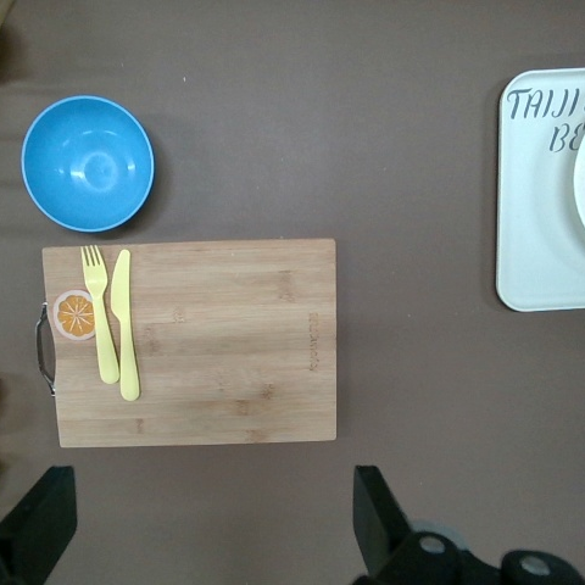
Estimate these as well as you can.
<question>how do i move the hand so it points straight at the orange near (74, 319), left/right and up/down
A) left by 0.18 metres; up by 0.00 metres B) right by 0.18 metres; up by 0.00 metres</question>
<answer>A)</answer>
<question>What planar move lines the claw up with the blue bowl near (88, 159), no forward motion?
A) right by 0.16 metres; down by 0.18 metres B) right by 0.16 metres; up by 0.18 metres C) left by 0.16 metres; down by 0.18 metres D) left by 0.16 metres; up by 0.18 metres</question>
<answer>D)</answer>
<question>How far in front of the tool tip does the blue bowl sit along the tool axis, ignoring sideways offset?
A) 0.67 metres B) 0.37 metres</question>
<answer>B)</answer>
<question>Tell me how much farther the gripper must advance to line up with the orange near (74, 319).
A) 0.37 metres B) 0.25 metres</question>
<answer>A)</answer>
